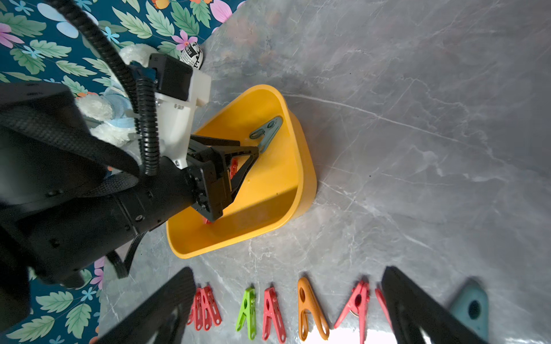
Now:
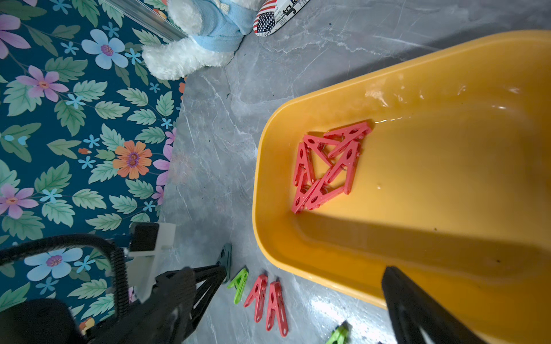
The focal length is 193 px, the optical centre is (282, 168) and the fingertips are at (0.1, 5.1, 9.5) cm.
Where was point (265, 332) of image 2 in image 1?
[205, 333]
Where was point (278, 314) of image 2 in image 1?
[210, 310]
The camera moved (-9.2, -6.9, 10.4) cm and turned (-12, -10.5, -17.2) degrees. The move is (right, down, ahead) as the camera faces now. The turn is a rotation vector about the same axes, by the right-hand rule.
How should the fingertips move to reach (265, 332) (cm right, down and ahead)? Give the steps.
Same point in image 1: (205, 333)
Lens distortion: small
Without the rotation = (205, 333) rotated by (12, 10.5, 17.2) degrees = (219, 247)
Disparity in y = 247 - 332 = -85 px
Pixels from centre = 247 - 168 = 79 px
Depth = (focal length × move down - pixels from centre × move ahead) / disparity = (193 × (-6.9) - 79 × 10.4) / (-85) = (-1331.7 - 821.6) / (-85) = -2153.3 / (-85) = 25.3 cm
Right of the camera ≈ -2.2 cm
Down from the camera ≈ 20.2 cm
From the fingertips = (right, down, depth) - fingertips = (-2.2, 20.2, 25.3) - (0.1, 5.1, 9.5) = (-2.3, 15.1, 15.8) cm
If I closed now, would that point be between the fingertips? no
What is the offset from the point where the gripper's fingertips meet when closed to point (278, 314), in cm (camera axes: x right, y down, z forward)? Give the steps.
Same point in image 1: (210, 310)
Lens distortion: small
Without the rotation = (210, 310) rotated by (12, 10.5, 17.2) degrees = (226, 232)
Disparity in y = 232 - 314 = -82 px
Pixels from centre = 232 - 168 = 64 px
Depth = (focal length × move down - pixels from centre × move ahead) / disparity = (193 × (-6.9) - 64 × 10.4) / (-82) = (-1331.7 - 665.6) / (-82) = -1997.3 / (-82) = 24.4 cm
Right of the camera ≈ -0.5 cm
Down from the camera ≈ 17.3 cm
From the fingertips = (right, down, depth) - fingertips = (-0.5, 17.3, 24.4) - (0.1, 5.1, 9.5) = (-0.6, 12.2, 14.9) cm
If I closed now, would that point be between the fingertips? no
